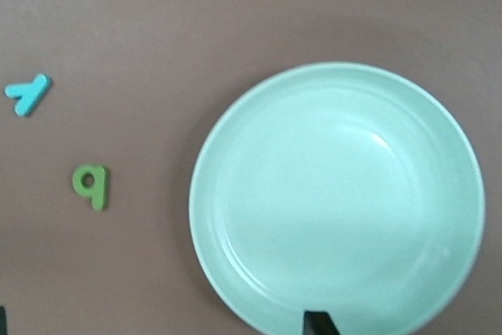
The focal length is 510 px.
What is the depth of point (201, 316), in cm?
38.0
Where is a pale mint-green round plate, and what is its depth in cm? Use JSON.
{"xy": [338, 194], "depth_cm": 36.4}
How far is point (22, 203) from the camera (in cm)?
38.4
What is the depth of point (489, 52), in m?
0.36
